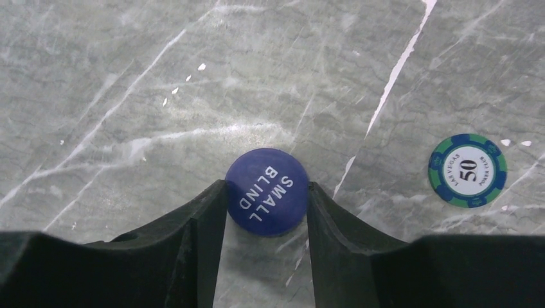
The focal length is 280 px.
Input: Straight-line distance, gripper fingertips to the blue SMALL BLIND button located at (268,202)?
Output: Estimated at 8 millimeters.
